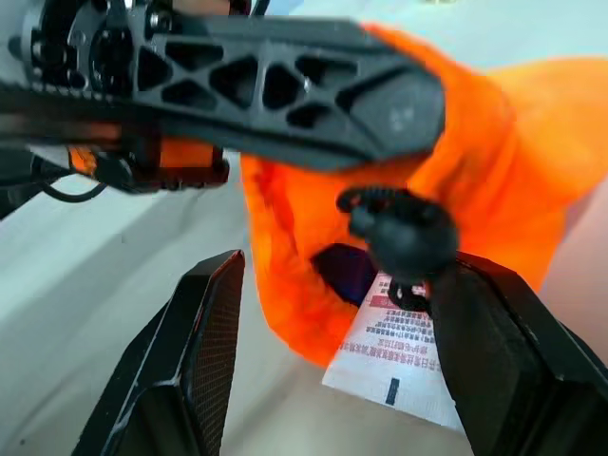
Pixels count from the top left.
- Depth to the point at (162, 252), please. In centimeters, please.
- Maybe 24.8 cm.
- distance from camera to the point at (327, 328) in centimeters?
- Roughly 12.7 cm from the viewpoint.
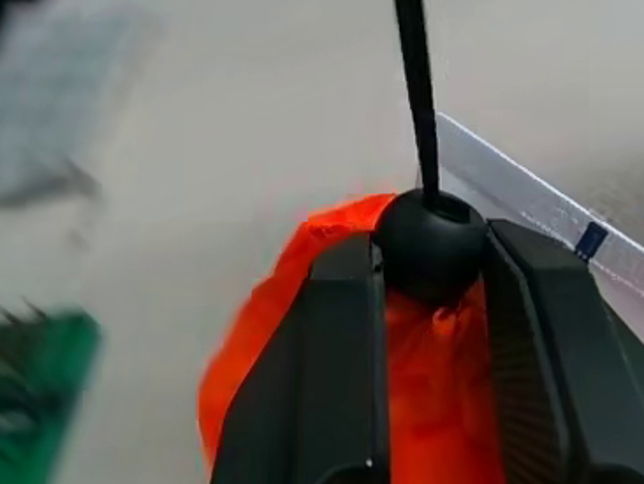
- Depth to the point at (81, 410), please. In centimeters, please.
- Maybe 31.1 cm.
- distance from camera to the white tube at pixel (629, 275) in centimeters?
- Roughly 11.0 cm from the viewpoint.
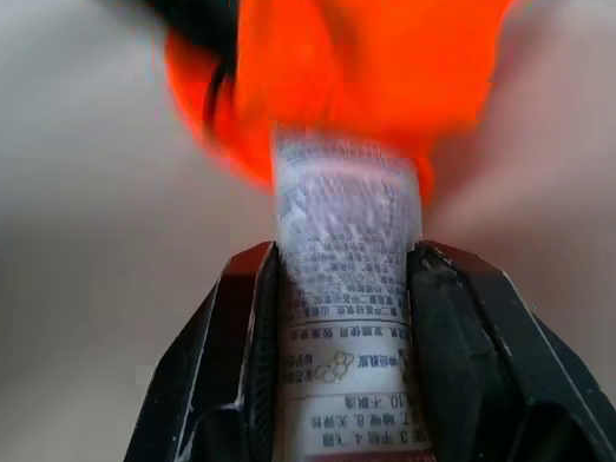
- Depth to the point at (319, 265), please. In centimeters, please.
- Maybe 8.3 cm.
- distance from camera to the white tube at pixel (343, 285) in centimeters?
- Roughly 8.1 cm from the viewpoint.
